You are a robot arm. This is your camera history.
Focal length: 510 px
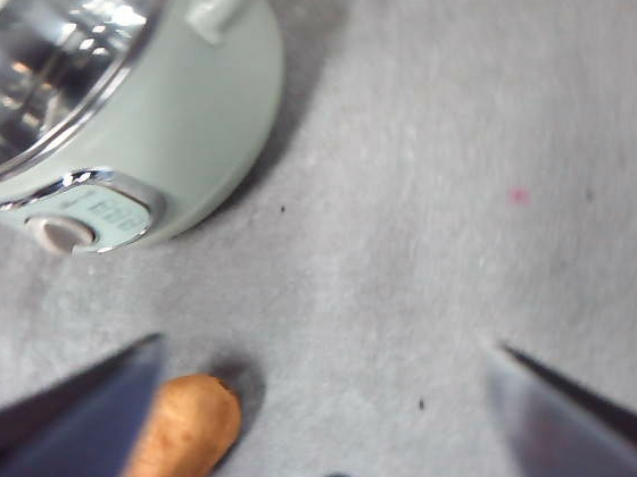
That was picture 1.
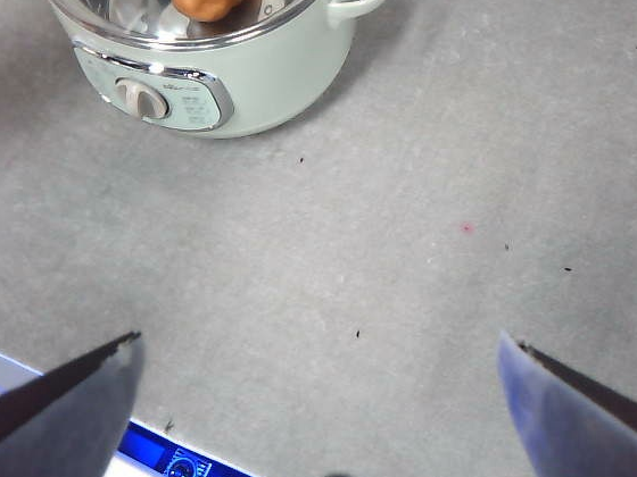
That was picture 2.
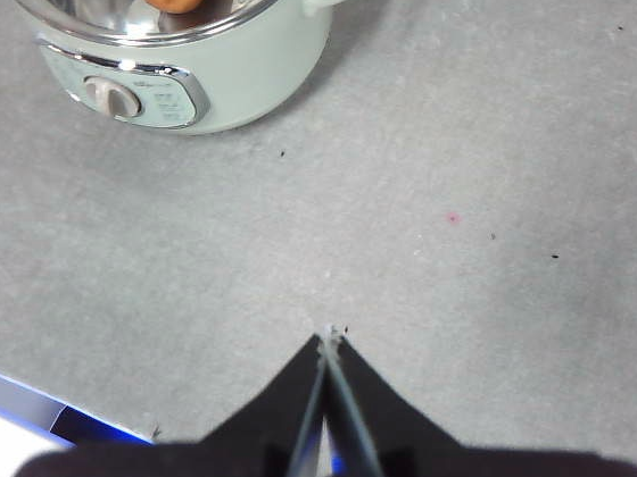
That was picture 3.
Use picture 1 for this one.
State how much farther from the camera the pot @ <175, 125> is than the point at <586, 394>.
0.210 metres
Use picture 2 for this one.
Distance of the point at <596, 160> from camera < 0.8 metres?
Yes
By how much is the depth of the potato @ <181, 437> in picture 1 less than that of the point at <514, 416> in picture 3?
0.098 metres
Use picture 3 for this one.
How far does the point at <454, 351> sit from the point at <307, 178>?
0.192 metres
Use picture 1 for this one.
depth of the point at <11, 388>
0.435 metres
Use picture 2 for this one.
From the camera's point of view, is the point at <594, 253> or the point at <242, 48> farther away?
The point at <594, 253>
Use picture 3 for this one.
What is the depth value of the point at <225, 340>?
0.412 metres
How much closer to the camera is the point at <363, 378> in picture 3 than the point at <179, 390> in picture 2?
0.305 metres
